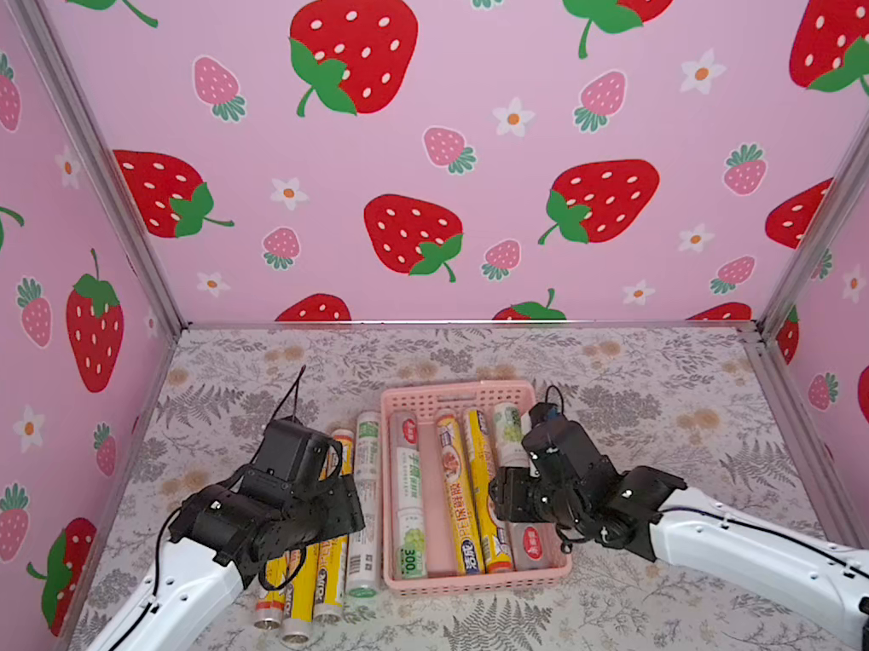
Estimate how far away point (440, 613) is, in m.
0.88
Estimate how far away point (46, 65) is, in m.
0.85
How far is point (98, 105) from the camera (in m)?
0.93
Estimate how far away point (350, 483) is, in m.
0.74
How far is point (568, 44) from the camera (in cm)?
87.4
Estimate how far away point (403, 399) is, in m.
1.03
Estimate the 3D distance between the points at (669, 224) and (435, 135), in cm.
45.0
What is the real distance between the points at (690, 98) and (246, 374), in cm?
87.3
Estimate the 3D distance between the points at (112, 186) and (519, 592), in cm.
89.5
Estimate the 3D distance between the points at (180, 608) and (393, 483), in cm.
51.4
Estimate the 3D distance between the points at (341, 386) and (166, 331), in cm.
39.4
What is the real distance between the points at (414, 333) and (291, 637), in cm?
60.6
